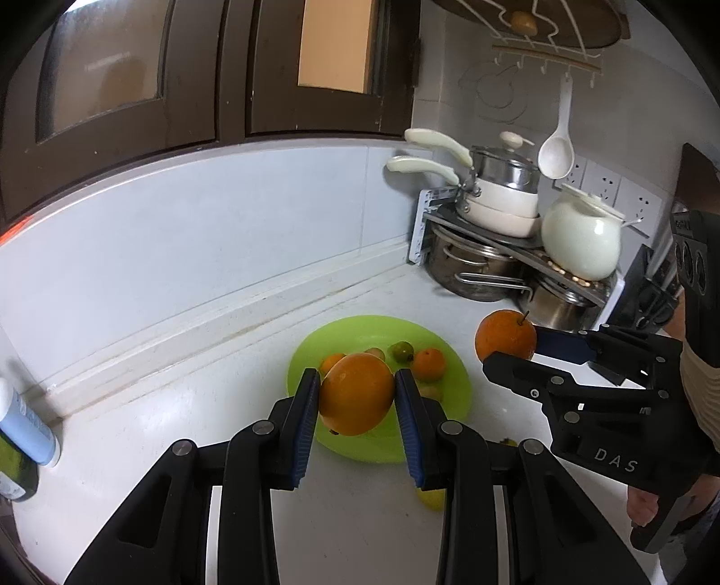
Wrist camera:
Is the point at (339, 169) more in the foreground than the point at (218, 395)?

Nope

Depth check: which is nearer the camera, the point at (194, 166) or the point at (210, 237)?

The point at (194, 166)

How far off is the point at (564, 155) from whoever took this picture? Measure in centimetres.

33.2 centimetres

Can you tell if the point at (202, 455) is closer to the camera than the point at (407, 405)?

Yep

